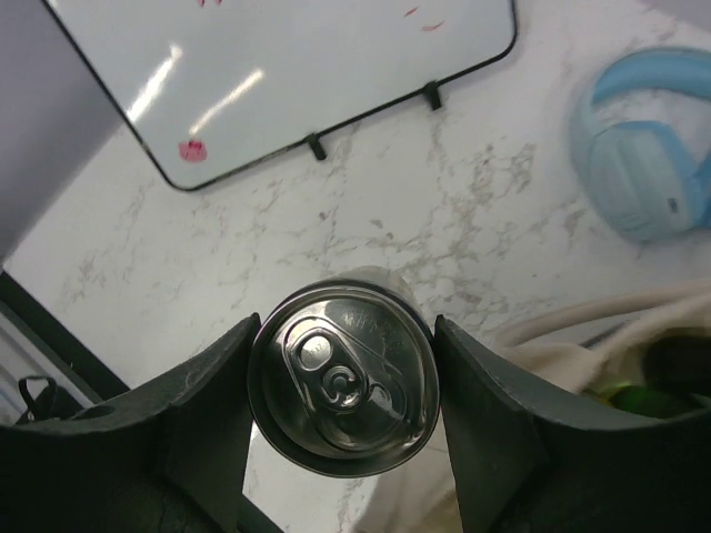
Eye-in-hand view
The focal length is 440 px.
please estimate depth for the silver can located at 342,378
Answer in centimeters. 12.5 cm.
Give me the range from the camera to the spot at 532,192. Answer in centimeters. 46.7 cm.
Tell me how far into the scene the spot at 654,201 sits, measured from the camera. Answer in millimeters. 372 mm.
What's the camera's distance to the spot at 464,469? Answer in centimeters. 9.8 cm.
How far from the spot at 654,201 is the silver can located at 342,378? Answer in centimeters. 37.2 cm.
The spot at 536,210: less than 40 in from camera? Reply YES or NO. YES.
